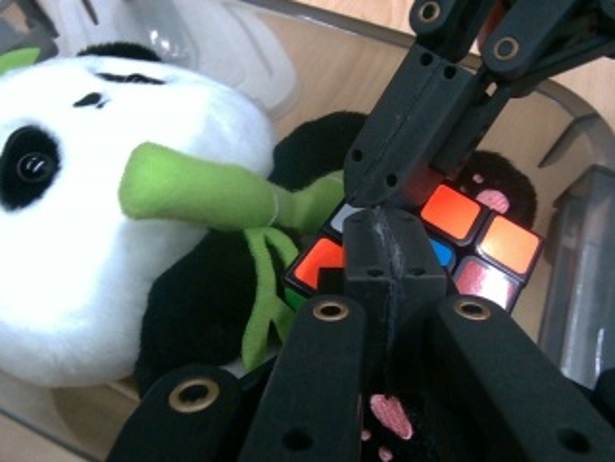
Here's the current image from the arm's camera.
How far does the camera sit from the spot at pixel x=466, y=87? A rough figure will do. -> Approximately 9 cm
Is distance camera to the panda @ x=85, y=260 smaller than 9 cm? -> No
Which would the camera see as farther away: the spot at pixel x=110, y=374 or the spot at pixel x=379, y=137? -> The spot at pixel x=110, y=374
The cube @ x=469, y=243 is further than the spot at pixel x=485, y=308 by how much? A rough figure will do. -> Approximately 4 cm
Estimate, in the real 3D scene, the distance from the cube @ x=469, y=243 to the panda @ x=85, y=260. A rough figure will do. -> Approximately 11 cm
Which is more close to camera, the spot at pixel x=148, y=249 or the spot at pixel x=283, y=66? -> The spot at pixel x=148, y=249
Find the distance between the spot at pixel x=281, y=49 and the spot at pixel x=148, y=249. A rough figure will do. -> Approximately 27 cm
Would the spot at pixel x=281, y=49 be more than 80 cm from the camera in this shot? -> No
